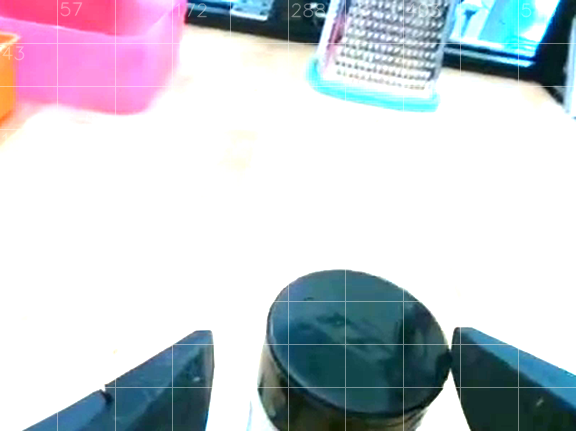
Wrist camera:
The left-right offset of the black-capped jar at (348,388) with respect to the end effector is 0.002 m right.
